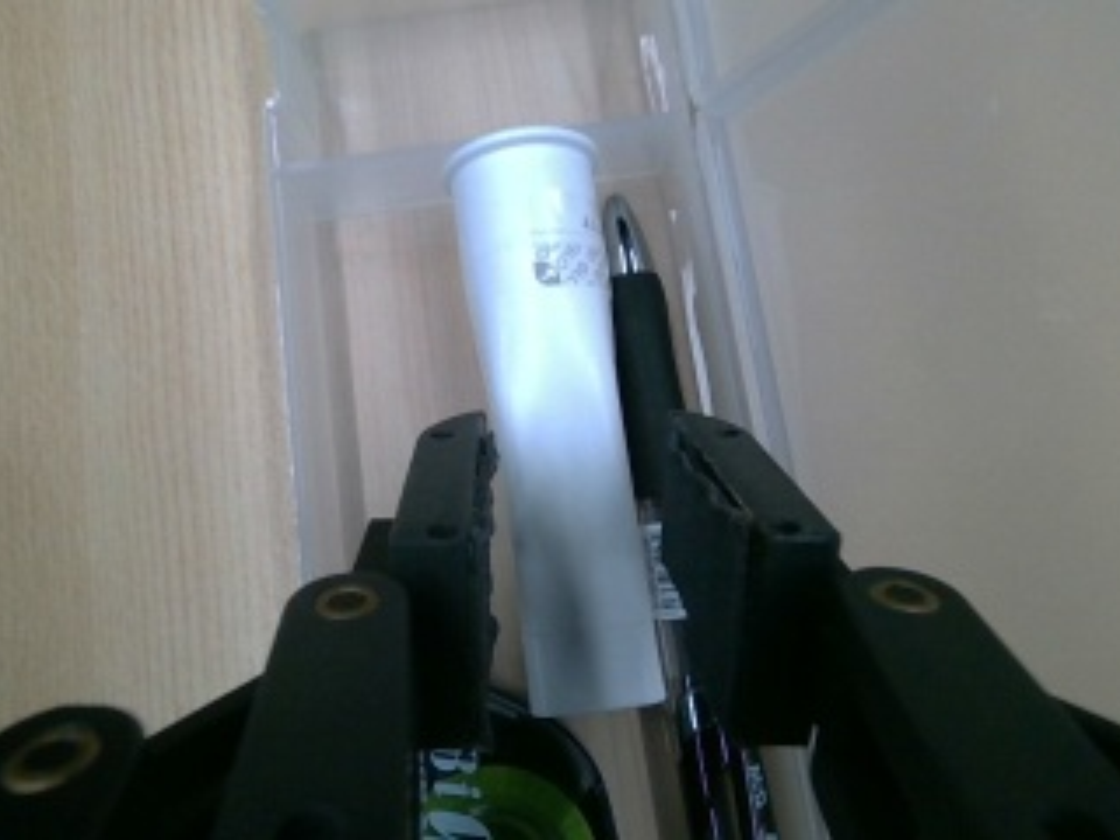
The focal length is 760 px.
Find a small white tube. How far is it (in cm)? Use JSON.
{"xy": [523, 183], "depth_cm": 9.7}
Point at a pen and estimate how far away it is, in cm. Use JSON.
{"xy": [733, 778], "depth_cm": 12.0}
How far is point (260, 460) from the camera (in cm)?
13.8
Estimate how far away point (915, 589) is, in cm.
7.0
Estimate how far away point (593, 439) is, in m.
0.094
